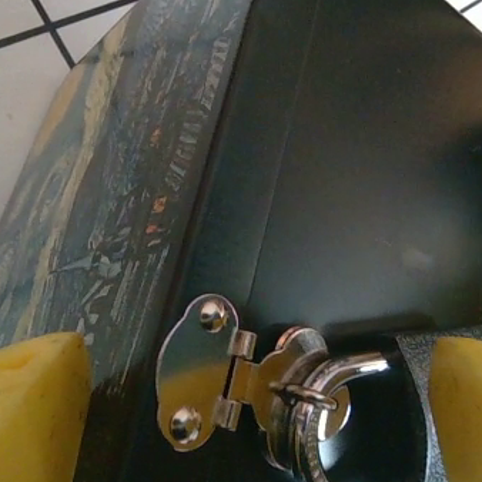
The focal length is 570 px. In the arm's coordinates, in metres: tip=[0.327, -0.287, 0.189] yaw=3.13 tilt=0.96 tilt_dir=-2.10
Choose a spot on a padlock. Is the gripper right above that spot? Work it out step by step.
Padlock: at (411, 419)
Where the gripper would land: (247, 363)
Offset right in the picture ≈ 0.038 m
Offset up in the picture ≈ -0.011 m
Picture right, in the arm's axes = (cos(yaw), sin(yaw)) = (cos(3.13), sin(3.13)) = (-1.000, 0.012)
Picture up, in the arm's axes = (-sin(yaw), cos(yaw)) = (-0.012, -1.000)
Move = offset right × picture right + offset up × picture up = 0.038 × (-1.000, 0.012) + (-0.011) × (-0.012, -1.000) = (-0.038, 0.011) m
Target = tip + move = (0.327, -0.287) + (-0.038, 0.011) = (0.289, -0.276) m
Length of the move = √((-0.038)² + 0.011²) = 0.040 m
Lined up (within 0.02 m)? 0.040 ≥ 0.02, so no
